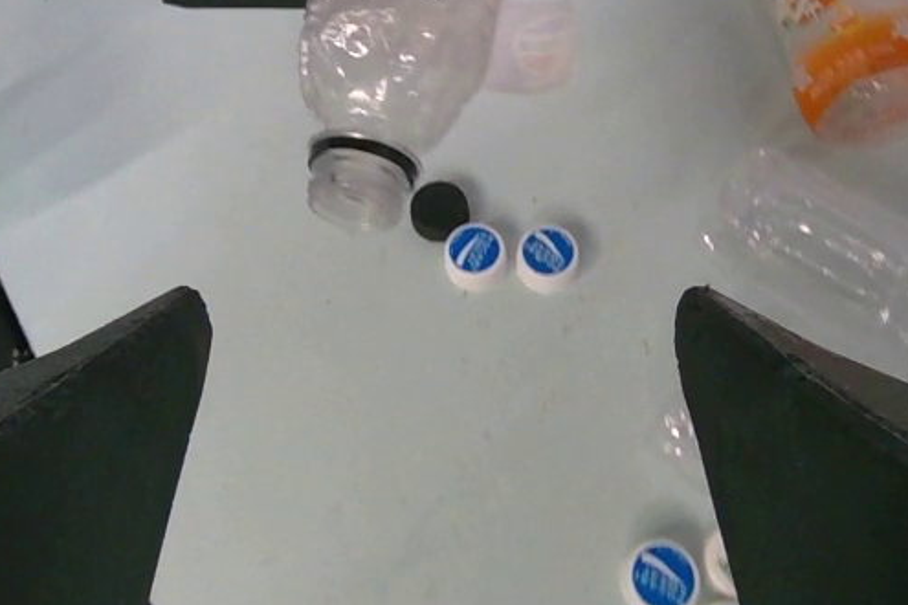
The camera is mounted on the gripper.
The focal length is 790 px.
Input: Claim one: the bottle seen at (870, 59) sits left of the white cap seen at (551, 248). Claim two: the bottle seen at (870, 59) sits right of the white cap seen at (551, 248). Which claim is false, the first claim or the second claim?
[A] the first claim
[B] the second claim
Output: [A] the first claim
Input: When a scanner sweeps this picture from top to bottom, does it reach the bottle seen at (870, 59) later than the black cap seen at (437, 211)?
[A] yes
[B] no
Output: [B] no
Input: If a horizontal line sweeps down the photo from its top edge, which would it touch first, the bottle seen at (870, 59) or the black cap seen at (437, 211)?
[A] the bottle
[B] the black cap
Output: [A] the bottle
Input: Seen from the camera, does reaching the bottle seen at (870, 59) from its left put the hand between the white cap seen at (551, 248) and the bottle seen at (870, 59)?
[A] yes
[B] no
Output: [A] yes
